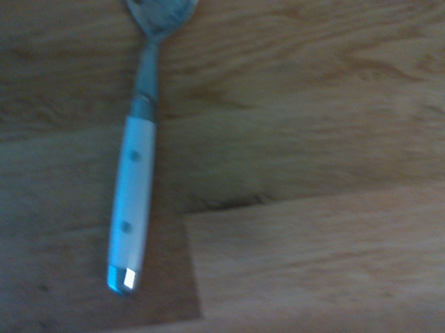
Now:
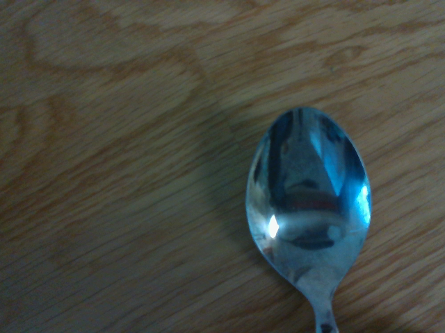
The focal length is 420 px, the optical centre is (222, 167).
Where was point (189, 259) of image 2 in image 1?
out of view
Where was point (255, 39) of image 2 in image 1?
out of view
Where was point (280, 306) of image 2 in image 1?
[131, 42]
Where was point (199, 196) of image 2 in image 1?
out of view
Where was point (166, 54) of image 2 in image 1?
out of view
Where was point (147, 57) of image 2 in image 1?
out of view
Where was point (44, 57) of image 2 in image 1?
out of view
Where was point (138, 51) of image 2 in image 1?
out of view
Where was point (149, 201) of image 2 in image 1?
out of view
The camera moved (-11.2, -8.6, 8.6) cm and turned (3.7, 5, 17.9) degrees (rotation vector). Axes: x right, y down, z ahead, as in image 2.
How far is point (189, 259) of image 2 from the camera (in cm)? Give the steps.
In image 1: out of view, so can't triangulate
Depth by eye ≈ 15.9 cm
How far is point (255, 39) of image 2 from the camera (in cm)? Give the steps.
In image 1: out of view, so can't triangulate
Depth by eye ≈ 17.5 cm
